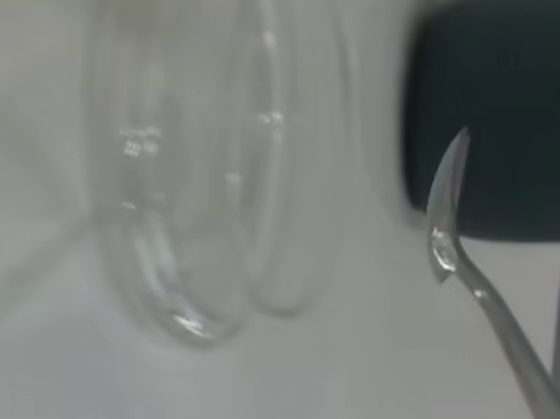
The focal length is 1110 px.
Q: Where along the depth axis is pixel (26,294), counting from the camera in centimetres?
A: About 18.8 centimetres.
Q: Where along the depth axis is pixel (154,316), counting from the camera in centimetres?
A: About 23.4 centimetres.
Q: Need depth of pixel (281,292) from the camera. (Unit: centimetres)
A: About 30.5 centimetres.
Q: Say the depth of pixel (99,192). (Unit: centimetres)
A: About 20.9 centimetres.
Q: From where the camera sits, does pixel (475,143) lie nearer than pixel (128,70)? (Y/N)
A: N.
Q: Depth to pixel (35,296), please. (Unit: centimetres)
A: About 19.1 centimetres.
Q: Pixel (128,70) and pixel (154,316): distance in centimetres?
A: About 5.3 centimetres.
